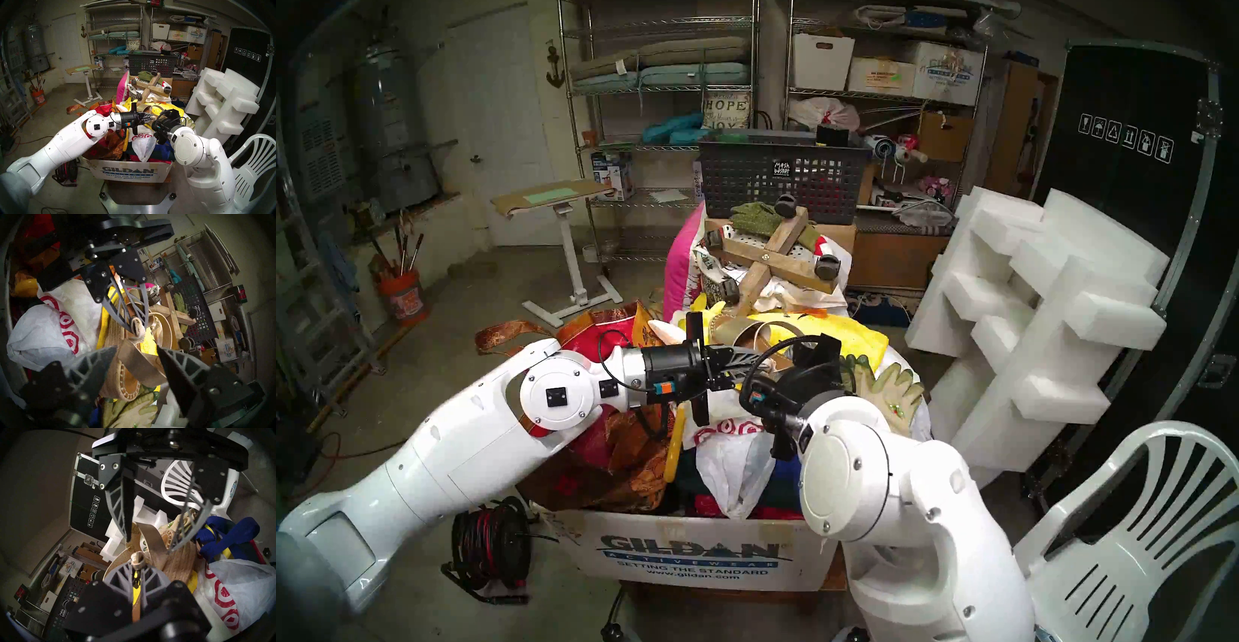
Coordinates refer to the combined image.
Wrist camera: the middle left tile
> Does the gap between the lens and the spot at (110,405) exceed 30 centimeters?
No
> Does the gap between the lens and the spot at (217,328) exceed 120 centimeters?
Yes
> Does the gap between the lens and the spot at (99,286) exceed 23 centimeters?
No
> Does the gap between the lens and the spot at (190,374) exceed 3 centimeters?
Yes
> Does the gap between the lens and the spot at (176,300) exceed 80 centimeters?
No
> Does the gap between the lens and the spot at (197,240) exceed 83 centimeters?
Yes
